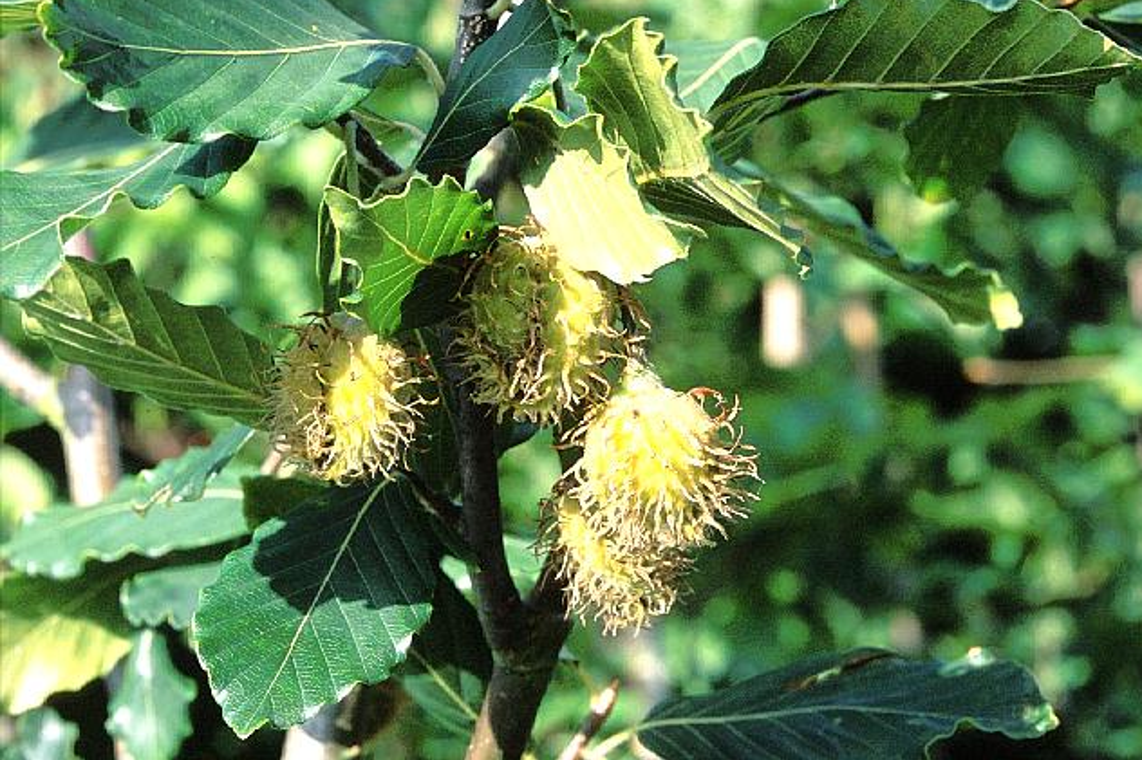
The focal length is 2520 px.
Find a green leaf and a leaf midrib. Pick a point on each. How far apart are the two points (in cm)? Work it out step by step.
Green leaf: pixel (917, 55), depth ≈ 35.6 cm
Leaf midrib: pixel (318, 594), depth ≈ 36.6 cm
Offset across the image ≈ 11.6 cm
Depth offset = 36.6 − 35.6 = 1.0 cm
Total distance = √(offset across the image² + depth offset²) = √(11.6² + 1.0²) = 11.6 cm
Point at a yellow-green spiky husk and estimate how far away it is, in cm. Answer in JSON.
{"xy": [535, 331], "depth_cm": 34.0}
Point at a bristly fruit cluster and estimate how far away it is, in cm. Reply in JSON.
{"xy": [618, 432], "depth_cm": 35.2}
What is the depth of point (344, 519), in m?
0.38
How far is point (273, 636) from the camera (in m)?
0.36
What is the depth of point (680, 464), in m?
0.35
